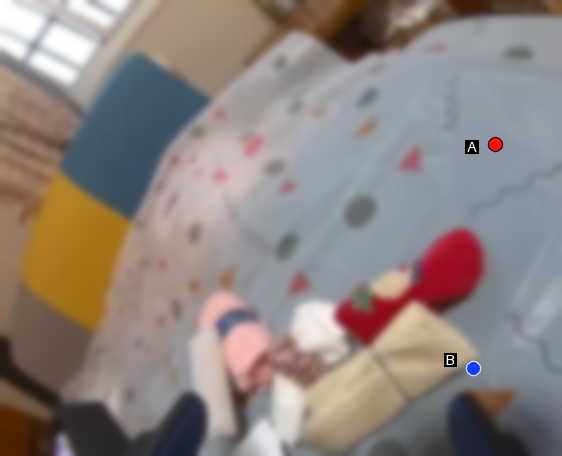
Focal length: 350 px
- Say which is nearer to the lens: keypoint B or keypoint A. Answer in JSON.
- {"value": "keypoint B"}
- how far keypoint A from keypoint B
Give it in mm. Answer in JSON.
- {"value_mm": 161}
